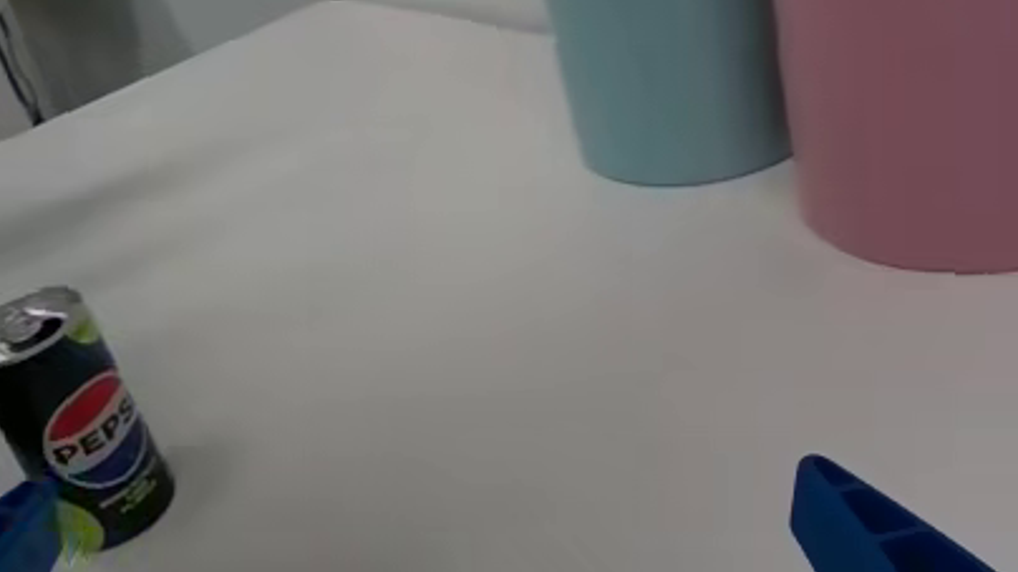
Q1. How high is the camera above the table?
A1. 0.278 m

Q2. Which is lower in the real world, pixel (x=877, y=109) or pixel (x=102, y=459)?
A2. pixel (x=102, y=459)

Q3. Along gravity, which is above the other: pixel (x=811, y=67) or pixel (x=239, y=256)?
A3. pixel (x=811, y=67)

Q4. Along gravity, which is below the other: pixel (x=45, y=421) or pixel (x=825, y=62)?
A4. pixel (x=45, y=421)

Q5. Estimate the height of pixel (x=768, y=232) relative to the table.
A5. 0.000 m

